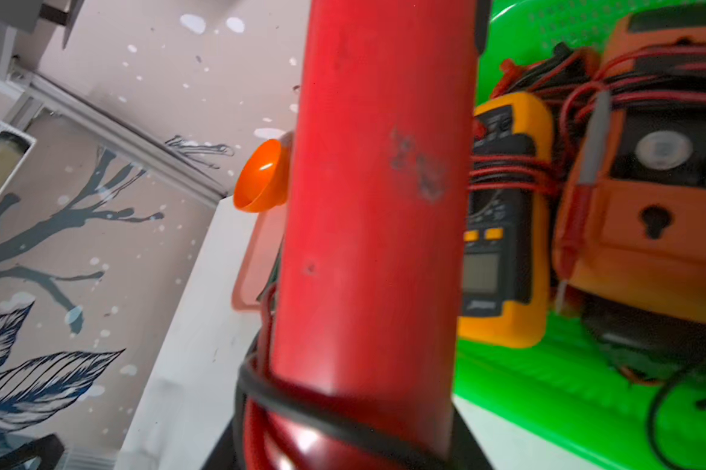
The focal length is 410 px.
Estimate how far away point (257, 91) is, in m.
0.605
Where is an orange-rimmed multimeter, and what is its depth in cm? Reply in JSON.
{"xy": [505, 234], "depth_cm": 22.3}
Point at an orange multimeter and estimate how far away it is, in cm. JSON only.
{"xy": [662, 199], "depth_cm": 18.5}
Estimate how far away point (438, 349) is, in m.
0.062
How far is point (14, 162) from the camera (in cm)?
58.3
